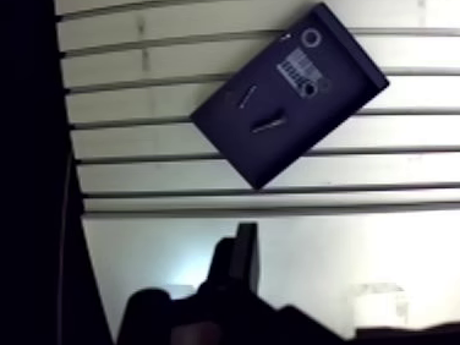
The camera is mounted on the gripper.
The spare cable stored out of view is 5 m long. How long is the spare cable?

5 m

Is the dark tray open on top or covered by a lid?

The dark tray is open on top, with no lid over it.

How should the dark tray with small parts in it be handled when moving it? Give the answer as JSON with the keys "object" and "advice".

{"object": "dark tray", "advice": "Keep it level and move it slowly so the small parts inside don't slide or spill out."}

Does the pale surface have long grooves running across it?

Yes, it does.

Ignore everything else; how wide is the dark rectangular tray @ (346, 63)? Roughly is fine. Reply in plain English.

The dark rectangular tray @ (346, 63) is roughly 0.13 m across.

